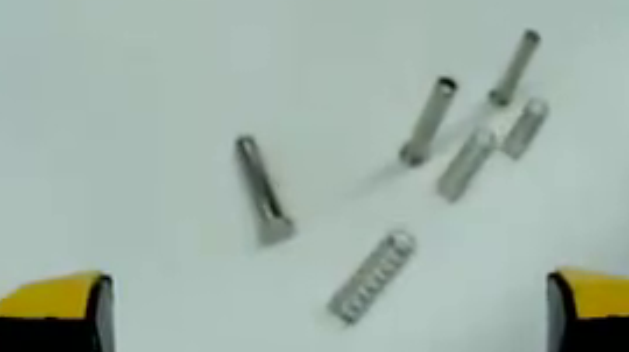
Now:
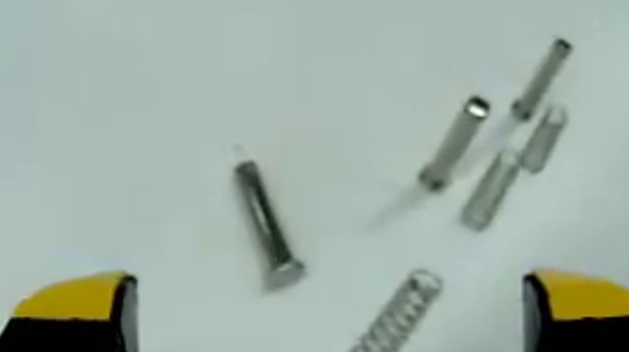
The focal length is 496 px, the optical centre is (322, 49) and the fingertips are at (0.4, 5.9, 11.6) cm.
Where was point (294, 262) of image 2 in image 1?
[285, 219]
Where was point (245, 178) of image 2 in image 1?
[244, 150]
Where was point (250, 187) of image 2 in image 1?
[247, 157]
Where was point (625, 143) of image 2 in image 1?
[604, 132]
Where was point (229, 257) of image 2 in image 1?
[228, 218]
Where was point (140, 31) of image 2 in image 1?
[152, 28]
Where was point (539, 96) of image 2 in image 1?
[514, 85]
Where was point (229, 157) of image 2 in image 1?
[230, 135]
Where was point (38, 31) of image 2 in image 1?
[59, 28]
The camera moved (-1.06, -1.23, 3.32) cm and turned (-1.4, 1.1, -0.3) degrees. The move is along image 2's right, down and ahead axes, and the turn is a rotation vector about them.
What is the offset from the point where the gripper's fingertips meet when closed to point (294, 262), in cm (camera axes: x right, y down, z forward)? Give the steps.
In image 1: (285, 219)
Lens distortion: too large to triangulate
Depth ≈ 18.3 cm
Right of the camera ≈ -1.1 cm
Down from the camera ≈ 8.4 cm
From the fingertips = (right, down, depth) - fingertips = (-1.1, 8.4, 18.3) - (0.4, 5.9, 11.6) = (-1.5, 2.5, 6.7) cm
Between the fingers? no
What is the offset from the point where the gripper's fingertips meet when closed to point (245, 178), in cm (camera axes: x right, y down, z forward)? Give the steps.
In image 1: (244, 150)
Lens distortion: small
With the camera's turn undone = (244, 150) rotated by (1.4, -1.1, 0.3) degrees = (234, 137)
Disparity in y = 137 - 178 = -41 px
Pixels from centre = 137 - 49 = 88 px
Depth = (focal length * move down - pixels from centre * move ahead) / disparity = (496 * (-1.23) - 88 * 3.32) / (-41) = (-610.08 - 292.16) / (-41) = -902.24 / (-41) = 22.0 cm
Right of the camera ≈ -3.5 cm
Down from the camera ≈ 5.9 cm
From the fingertips = (right, down, depth) - fingertips = (-3.5, 5.9, 22.0) - (0.4, 5.9, 11.6) = (-3.9, 0.0, 10.4) cm
Between the fingers? no
